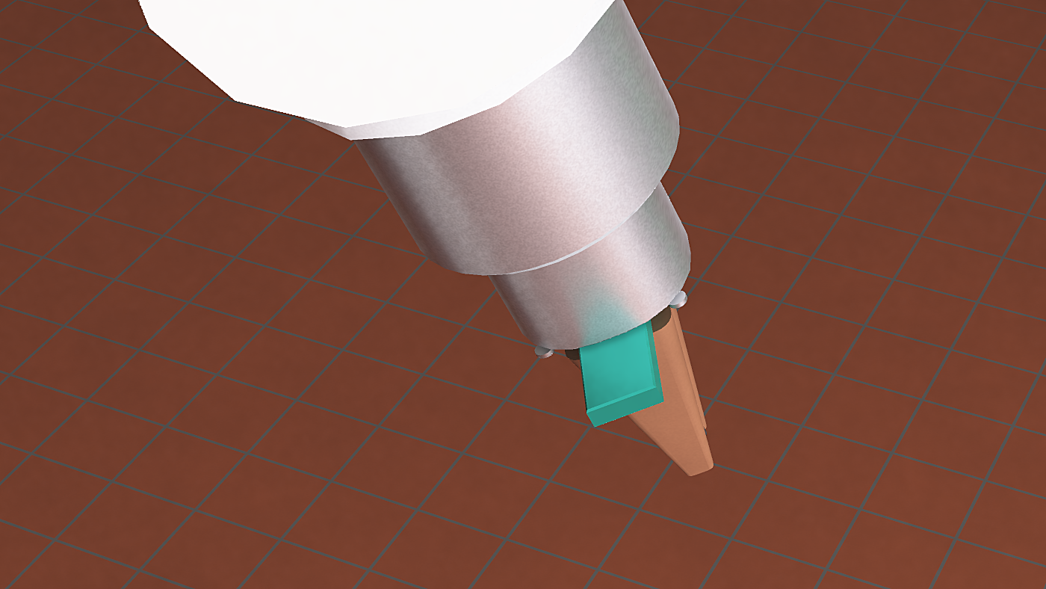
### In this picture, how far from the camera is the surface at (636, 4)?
157.1 cm

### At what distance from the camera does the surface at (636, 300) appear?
55.9 cm

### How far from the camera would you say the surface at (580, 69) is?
51.3 cm

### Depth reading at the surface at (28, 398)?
121.9 cm

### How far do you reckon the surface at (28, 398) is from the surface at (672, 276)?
72.0 cm

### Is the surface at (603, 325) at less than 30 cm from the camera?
No

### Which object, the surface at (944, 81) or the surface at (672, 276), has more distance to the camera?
The surface at (944, 81)

